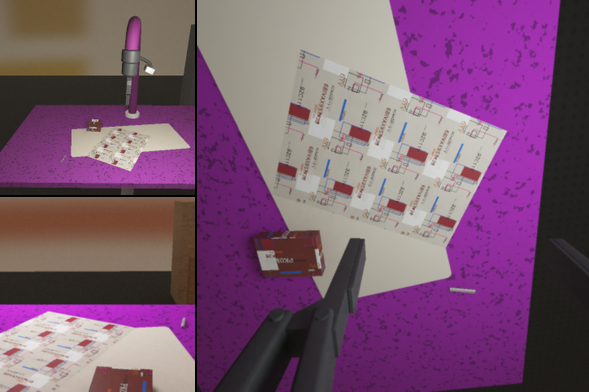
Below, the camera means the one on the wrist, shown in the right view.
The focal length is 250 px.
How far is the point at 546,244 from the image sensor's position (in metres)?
1.43

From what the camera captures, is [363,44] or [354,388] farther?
[354,388]

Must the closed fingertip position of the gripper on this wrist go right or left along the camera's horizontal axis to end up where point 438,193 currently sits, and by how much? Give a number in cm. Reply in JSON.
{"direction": "right", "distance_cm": 3.9}

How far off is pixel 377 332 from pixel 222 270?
318 millimetres

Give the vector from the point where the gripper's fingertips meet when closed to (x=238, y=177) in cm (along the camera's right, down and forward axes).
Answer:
(-27.0, -5.6, 24.8)

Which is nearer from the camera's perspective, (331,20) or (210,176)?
(331,20)

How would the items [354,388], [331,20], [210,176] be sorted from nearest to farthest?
[331,20]
[210,176]
[354,388]

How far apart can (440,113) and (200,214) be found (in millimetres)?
408

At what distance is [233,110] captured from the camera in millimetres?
343

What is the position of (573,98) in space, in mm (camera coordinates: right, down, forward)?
(820, -441, 1137)

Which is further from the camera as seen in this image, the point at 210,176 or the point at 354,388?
the point at 354,388

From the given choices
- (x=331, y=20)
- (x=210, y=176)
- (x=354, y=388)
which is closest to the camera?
(x=331, y=20)

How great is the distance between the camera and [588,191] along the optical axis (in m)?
1.31

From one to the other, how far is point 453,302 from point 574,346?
1.93 m

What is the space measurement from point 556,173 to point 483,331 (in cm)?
107.0

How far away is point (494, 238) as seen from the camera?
1.408 ft

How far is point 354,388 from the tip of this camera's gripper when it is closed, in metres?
0.62

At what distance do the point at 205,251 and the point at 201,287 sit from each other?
87 millimetres

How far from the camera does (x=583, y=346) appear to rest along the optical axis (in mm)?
1761

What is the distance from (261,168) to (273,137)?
2.06 inches

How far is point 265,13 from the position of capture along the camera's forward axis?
30.2 cm

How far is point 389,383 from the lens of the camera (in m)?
0.57

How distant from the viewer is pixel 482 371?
56.1 centimetres

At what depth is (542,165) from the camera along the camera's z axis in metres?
0.38

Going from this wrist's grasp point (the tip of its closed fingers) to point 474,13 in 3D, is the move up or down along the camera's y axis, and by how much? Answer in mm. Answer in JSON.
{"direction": "up", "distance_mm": 252}

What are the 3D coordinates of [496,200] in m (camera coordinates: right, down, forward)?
(0.166, 0.007, 0.402)

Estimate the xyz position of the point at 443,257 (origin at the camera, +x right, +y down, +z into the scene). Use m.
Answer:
(0.089, 0.108, 0.440)
